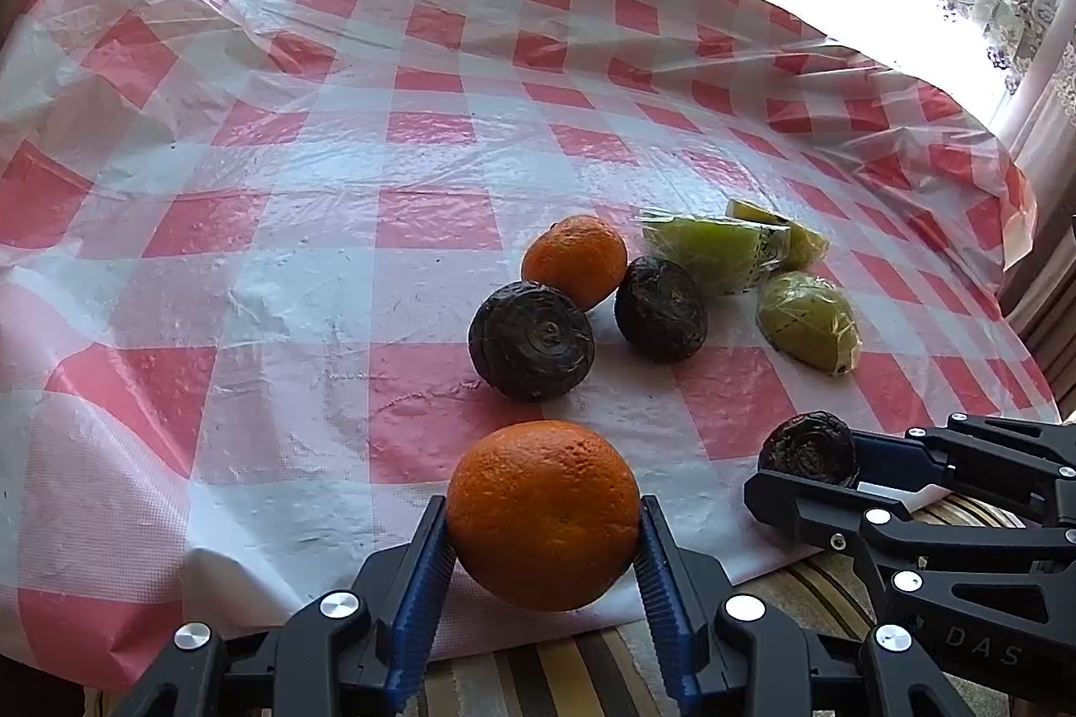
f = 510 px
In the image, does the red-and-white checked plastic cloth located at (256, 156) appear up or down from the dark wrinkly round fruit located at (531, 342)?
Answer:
up
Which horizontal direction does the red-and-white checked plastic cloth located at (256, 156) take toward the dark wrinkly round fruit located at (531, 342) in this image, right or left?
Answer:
right
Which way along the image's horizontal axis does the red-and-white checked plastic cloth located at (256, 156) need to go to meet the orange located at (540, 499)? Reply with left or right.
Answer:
right
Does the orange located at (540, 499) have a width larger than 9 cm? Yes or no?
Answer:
no
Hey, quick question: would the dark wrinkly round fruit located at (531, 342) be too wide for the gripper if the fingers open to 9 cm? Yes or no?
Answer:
no
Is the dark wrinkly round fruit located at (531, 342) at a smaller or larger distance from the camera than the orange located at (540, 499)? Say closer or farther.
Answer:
farther
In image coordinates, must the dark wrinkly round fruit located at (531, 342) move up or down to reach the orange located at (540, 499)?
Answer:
down
